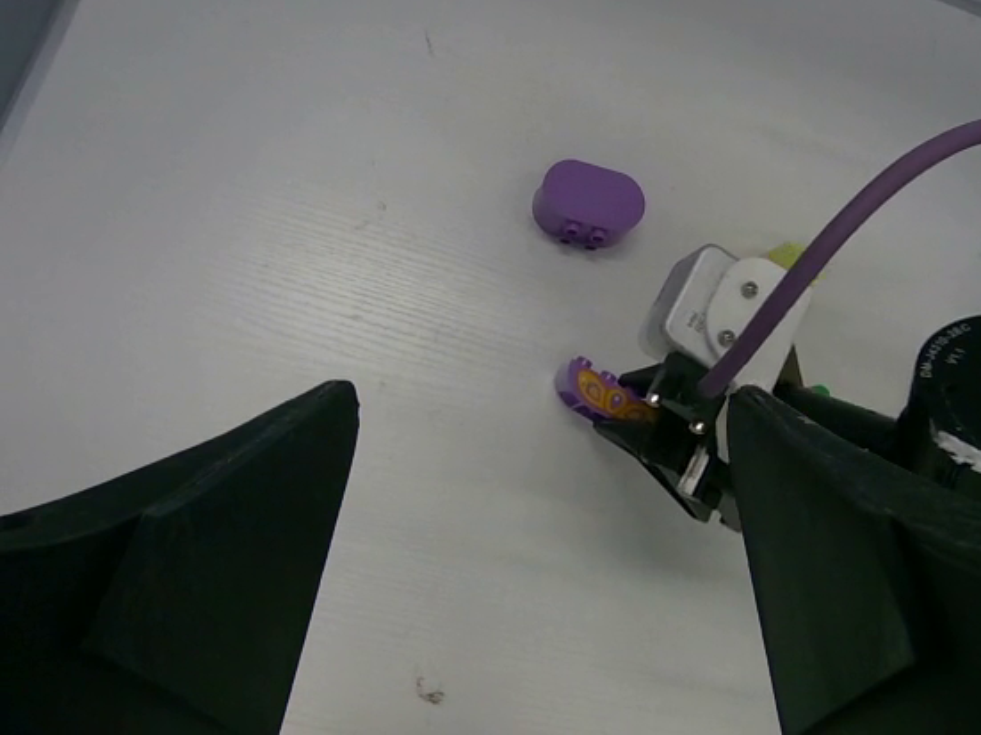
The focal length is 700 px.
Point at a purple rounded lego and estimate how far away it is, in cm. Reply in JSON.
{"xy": [588, 205], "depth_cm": 40.6}
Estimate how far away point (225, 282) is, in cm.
37.6
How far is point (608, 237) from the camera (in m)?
0.417
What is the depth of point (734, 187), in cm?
47.2
